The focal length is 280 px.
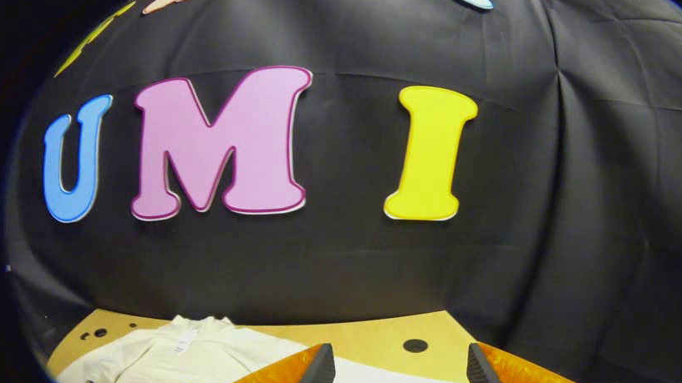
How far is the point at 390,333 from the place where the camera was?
0.510m

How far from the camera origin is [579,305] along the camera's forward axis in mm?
394

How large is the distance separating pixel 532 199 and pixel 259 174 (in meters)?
0.615

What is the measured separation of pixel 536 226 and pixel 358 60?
59.8cm

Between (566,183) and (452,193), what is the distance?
1.009 ft

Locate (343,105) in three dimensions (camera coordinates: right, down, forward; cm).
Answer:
(-0.1, -18.0, 47.3)

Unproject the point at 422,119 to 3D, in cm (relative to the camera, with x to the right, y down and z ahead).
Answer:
(15.2, -16.5, 49.5)

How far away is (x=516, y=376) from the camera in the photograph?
68mm

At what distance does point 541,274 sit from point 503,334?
0.804 ft

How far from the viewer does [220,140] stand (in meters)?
0.443

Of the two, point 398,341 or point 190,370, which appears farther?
point 398,341

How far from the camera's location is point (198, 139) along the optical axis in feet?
1.423

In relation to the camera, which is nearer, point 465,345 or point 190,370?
point 190,370

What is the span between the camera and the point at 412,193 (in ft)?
1.698

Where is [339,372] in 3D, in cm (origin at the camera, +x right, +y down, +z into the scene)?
(-2.0, 36.7, 38.4)

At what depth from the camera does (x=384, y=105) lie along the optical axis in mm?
483

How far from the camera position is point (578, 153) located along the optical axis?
46.0cm

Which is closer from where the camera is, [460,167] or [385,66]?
[385,66]

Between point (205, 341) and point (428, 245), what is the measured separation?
572mm

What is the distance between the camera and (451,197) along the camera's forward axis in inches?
20.90

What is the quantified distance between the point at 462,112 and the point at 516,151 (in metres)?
0.180
